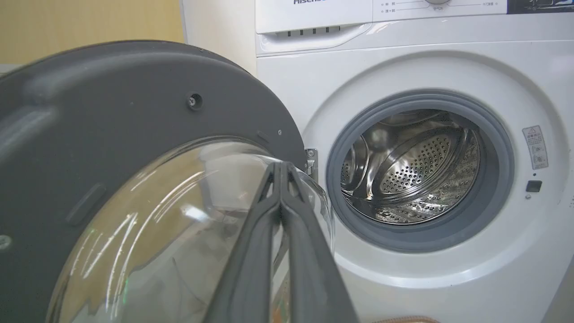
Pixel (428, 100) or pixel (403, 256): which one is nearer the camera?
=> Pixel (428, 100)
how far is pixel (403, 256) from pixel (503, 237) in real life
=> 19.4cm
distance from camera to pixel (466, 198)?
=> 45.1cm
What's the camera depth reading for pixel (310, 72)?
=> 39.4cm
